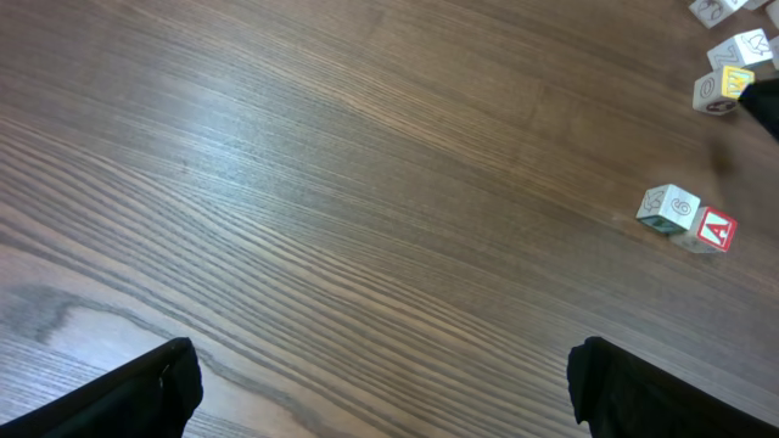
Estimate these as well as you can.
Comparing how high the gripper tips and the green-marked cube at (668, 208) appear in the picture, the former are lower.
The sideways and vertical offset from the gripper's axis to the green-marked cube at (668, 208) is 233 millimetres right and 63 millimetres down.
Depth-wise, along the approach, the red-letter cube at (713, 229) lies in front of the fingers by 219 millimetres.
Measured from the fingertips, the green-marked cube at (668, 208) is 332 millimetres away.
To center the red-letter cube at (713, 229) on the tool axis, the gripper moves 270 millimetres right and 78 millimetres down.
